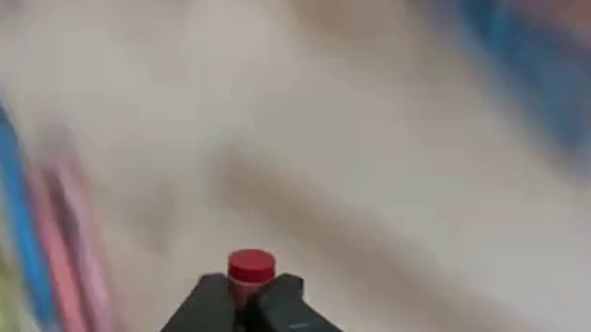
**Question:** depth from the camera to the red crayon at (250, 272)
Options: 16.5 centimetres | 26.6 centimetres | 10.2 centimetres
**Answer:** 10.2 centimetres

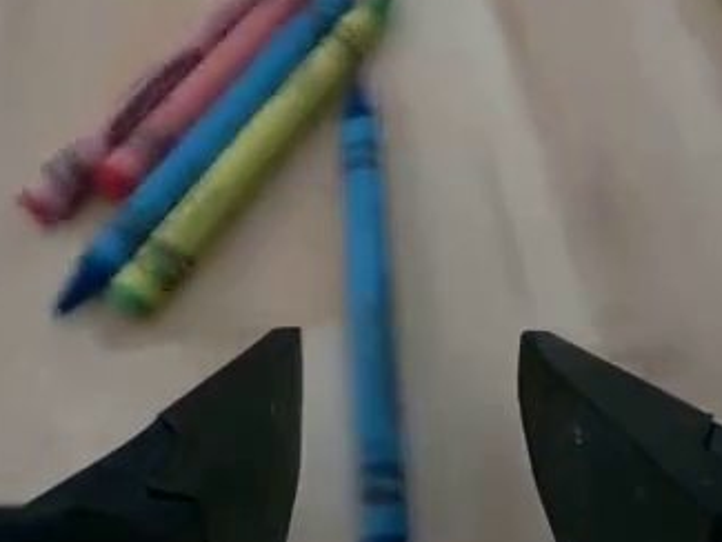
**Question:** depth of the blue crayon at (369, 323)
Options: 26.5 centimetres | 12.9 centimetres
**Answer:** 12.9 centimetres

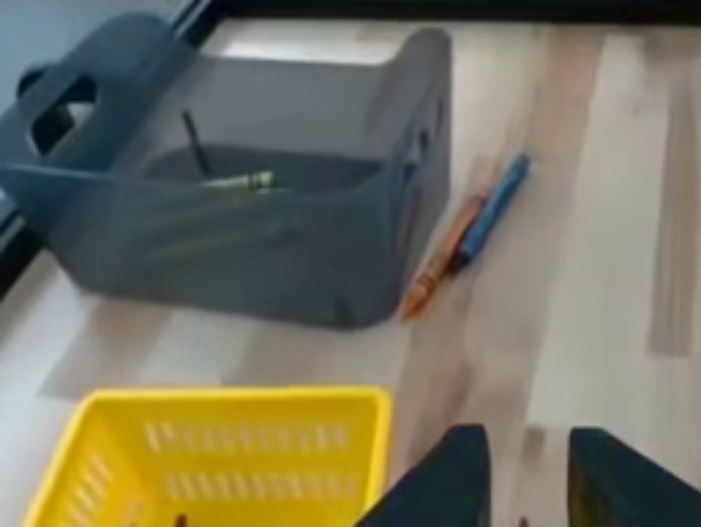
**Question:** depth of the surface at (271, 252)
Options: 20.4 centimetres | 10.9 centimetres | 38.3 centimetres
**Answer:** 38.3 centimetres

